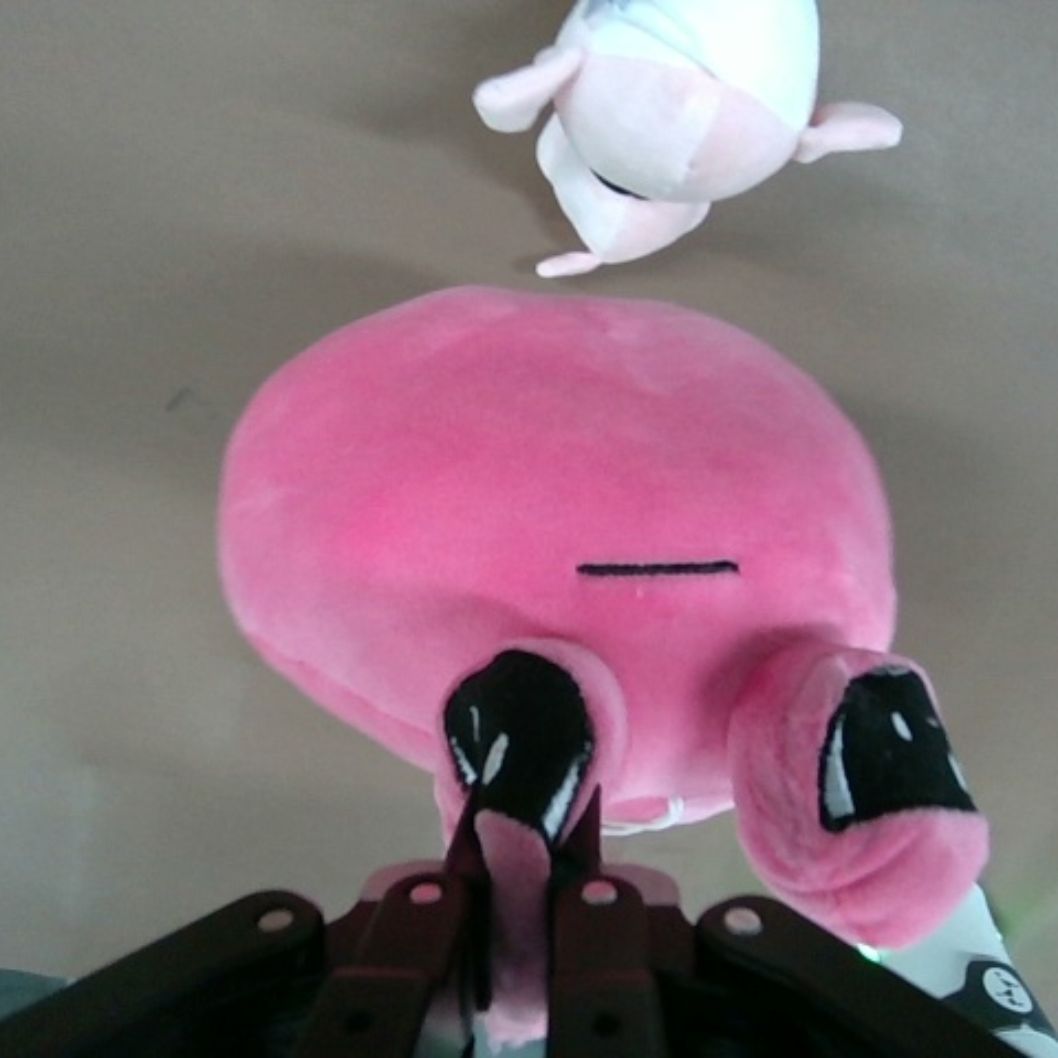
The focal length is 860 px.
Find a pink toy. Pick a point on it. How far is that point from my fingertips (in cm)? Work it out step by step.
Where the fingertips would meet: at (532, 861), depth ~ 16.4 cm
Pink toy: at (563, 541), depth ~ 17.4 cm
Forward = object depth - fingertip depth = 17.4 - 16.4 = 1.0 cm
Right of the fingertips ~ 0.6 cm
Down from the fingertips ~ -6.2 cm
Distance = sqrt(forward**2 + right**2 + down**2) = sqrt(1.0**2 + 0.6**2 + (-6.2)**2) = 6.3 cm
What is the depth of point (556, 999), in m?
0.09
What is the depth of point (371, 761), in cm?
61.6
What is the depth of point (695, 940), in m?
0.11
